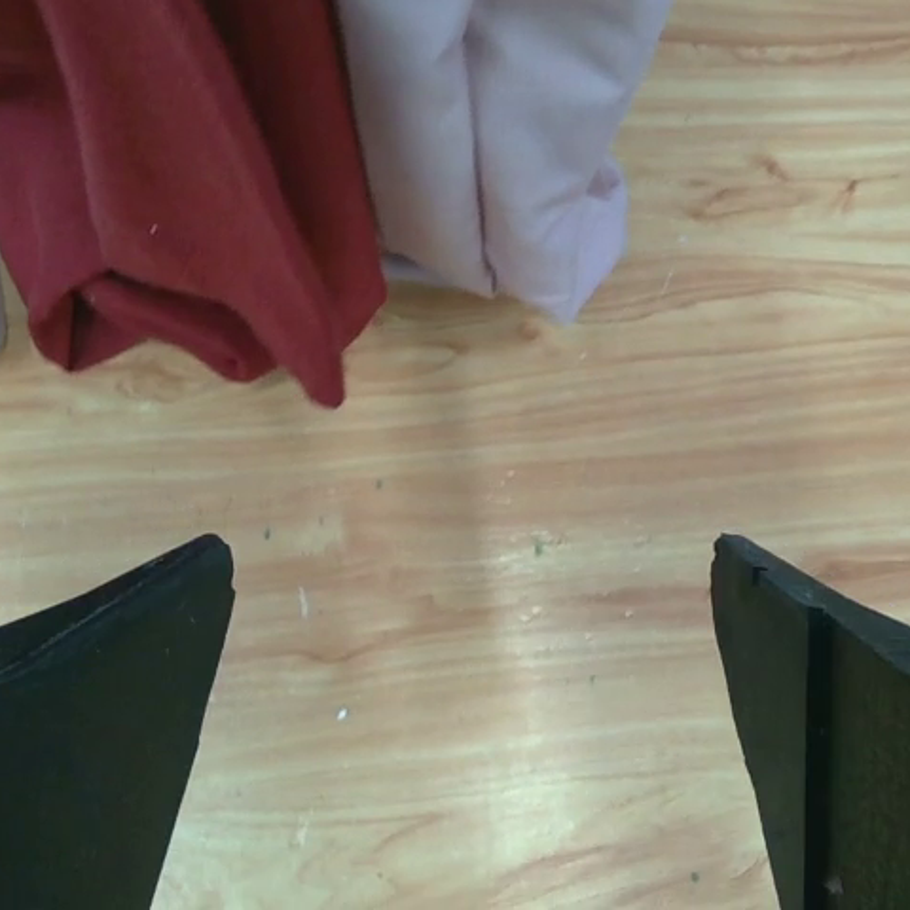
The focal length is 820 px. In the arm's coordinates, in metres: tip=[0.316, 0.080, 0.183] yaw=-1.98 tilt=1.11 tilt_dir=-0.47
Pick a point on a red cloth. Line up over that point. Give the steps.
Red cloth: at (163, 171)
Spot straight below the gripper: (433, 606)
Offset right in the picture ≈ -0.065 m
Offset up in the picture ≈ 0.082 m
Picture right, in the arm's axes = (cos(yaw), sin(yaw)) = (cos(-1.98), sin(-1.98)) = (-0.398, -0.917)
Picture up, in the arm's axes = (-sin(yaw), cos(yaw)) = (0.917, -0.398)
Move = offset right × picture right + offset up × picture up = -0.065 × (-0.398, -0.917) + 0.082 × (0.917, -0.398) = (0.101, 0.027) m
Goal = tip + move = (0.316, 0.080) + (0.101, 0.027) = (0.417, 0.107) m
Length of the move = √(0.101² + 0.027²) = 0.105 m
Lined up before the move (within 0.02 m)? 0.105 ≥ 0.02, so no
